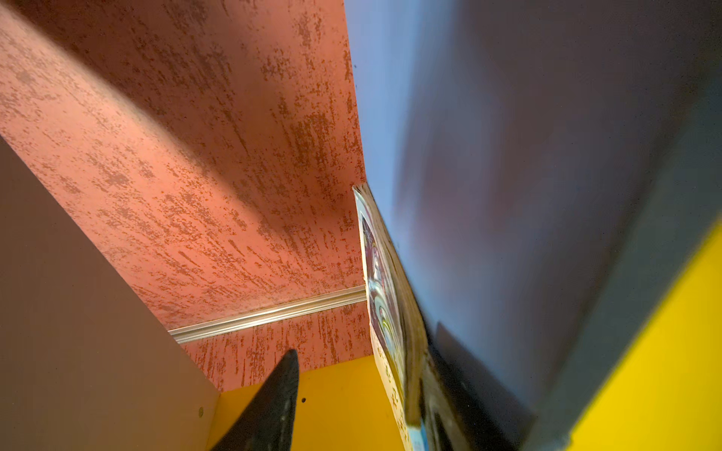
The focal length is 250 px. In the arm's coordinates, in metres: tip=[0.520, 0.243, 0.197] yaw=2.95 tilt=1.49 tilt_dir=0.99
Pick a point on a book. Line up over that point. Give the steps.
Book: pixel (430, 423)
Where the gripper would land: (443, 344)
Error right in the picture ~ 0.020 m (measured in the arm's xy plane; from this camera angle, the point appears left of the landing spot)
Error up in the picture ~ 0.008 m (measured in the arm's xy plane; from this camera angle, the point appears below the landing spot)
Picture right, in the arm's axes = (cos(yaw), sin(yaw)) = (cos(2.95), sin(2.95)) = (-0.982, 0.190)
Picture up, in the arm's axes = (-sin(yaw), cos(yaw)) = (-0.190, -0.982)
Move = error right * picture right + error up * picture up = 0.020 * (-0.982, 0.190) + 0.008 * (-0.190, -0.982) = (-0.021, -0.004) m
Goal = tip + move = (0.520, 0.243) + (-0.021, -0.004) = (0.499, 0.239) m
Length of the move = sqrt((-0.021)**2 + (-0.004)**2) = 0.021 m
Lined up before the move (within 0.02 m)? 0.021 >= 0.02, so no
